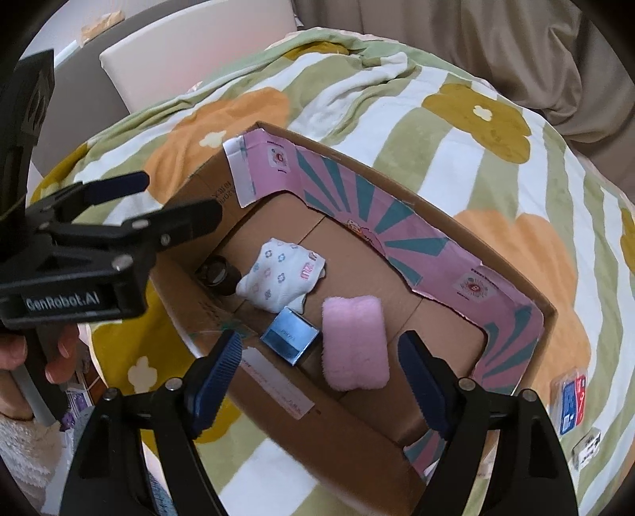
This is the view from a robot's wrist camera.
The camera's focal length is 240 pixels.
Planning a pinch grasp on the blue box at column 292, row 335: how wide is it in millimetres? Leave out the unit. 37
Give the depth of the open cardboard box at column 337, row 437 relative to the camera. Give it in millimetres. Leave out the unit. 133
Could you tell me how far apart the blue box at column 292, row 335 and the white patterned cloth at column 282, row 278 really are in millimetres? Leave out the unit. 50
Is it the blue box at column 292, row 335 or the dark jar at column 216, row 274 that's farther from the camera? dark jar
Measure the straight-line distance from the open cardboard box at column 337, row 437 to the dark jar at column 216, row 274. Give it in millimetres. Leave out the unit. 188
